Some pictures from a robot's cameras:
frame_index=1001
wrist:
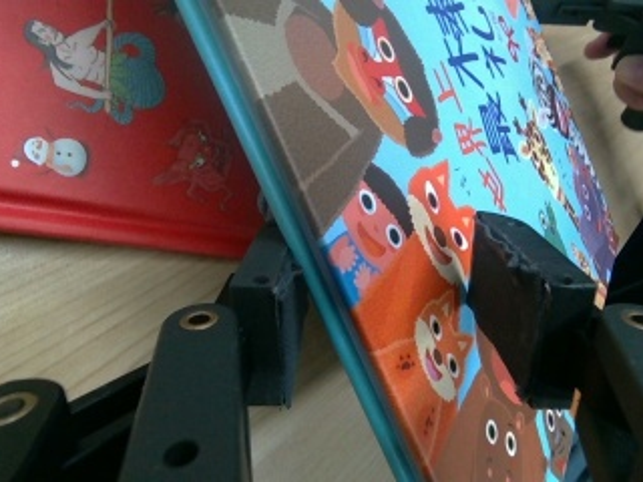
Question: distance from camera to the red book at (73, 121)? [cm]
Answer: About 11.6 centimeters

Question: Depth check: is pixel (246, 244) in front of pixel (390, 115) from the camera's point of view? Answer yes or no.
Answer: No

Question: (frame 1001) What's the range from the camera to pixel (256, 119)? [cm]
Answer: About 8.0 centimeters

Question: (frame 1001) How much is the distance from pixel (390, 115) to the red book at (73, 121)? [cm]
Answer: About 8.2 centimeters

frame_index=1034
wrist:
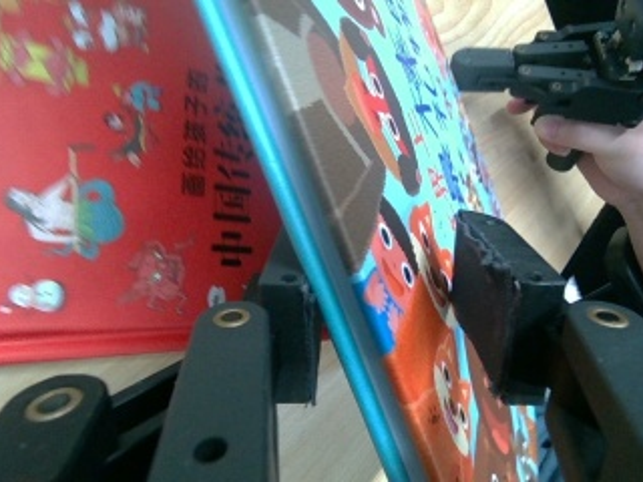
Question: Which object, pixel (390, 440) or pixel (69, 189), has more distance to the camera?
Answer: Pixel (69, 189)

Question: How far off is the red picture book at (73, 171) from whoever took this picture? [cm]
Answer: About 15.3 centimeters

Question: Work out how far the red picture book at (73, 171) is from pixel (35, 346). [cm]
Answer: About 5.8 centimeters

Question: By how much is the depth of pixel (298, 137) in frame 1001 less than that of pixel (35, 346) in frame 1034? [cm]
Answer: 5.7 centimeters

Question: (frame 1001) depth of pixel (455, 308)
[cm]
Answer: About 10.8 centimeters

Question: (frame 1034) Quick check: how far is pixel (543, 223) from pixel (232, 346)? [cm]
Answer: About 36.7 centimeters

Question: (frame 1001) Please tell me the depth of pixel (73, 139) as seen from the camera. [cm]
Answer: About 11.5 centimeters

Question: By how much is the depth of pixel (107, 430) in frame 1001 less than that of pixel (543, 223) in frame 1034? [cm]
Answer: 30.3 centimeters

